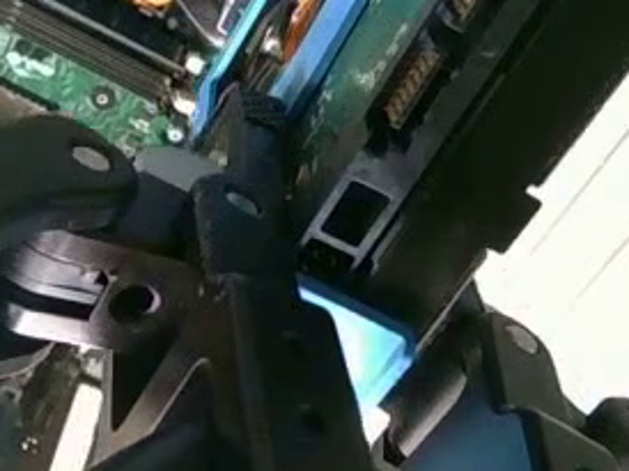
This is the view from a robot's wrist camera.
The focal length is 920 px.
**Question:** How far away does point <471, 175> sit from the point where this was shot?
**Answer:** Estimated at 11.7 centimetres.

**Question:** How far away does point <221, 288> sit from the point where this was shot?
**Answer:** Estimated at 9.8 centimetres.

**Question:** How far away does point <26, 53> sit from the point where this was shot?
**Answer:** Estimated at 42.0 centimetres.

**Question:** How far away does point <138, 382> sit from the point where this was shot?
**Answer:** Estimated at 10.1 centimetres.

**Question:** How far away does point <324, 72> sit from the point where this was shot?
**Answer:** Estimated at 14.8 centimetres.

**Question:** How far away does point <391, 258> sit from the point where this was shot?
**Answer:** Estimated at 12.3 centimetres.

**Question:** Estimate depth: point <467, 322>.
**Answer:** It's 12.9 centimetres away.

